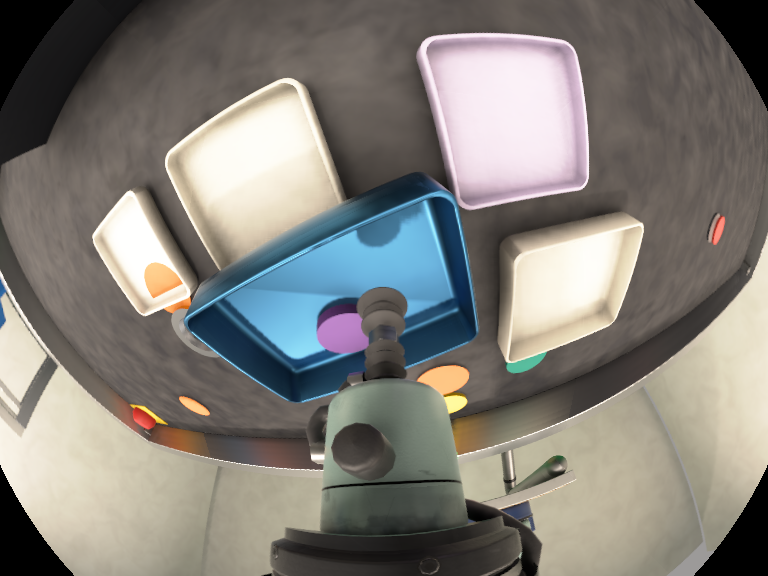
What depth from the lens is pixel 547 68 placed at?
91 mm

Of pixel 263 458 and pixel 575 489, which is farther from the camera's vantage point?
pixel 575 489

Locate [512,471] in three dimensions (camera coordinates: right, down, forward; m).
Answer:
(0.519, 0.741, 0.749)

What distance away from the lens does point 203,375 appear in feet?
0.848

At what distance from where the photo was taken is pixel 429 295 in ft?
0.594

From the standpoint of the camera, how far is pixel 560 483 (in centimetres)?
30.5

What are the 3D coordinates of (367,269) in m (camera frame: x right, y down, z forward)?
(-0.010, -0.011, 0.156)

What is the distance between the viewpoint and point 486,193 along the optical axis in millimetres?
141

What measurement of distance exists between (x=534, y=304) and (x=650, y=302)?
249 mm

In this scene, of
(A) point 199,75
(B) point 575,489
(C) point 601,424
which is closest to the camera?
(A) point 199,75

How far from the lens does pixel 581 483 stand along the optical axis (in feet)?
6.449

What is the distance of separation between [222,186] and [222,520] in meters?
5.650

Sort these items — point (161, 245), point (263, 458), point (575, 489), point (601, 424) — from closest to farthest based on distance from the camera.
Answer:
1. point (161, 245)
2. point (263, 458)
3. point (575, 489)
4. point (601, 424)

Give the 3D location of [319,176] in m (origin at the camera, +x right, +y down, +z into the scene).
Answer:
(-0.037, -0.065, 0.135)

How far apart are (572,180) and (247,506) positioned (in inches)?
210.26

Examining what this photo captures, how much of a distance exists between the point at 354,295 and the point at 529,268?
0.446ft

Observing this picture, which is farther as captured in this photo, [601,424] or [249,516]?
[249,516]

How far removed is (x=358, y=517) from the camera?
39mm

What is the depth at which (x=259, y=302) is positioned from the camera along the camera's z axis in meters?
0.155

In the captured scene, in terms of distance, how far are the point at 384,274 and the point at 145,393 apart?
54.8cm

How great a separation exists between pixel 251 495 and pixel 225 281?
5170 millimetres

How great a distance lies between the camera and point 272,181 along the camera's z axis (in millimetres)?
134

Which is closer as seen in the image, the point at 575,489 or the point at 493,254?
the point at 493,254
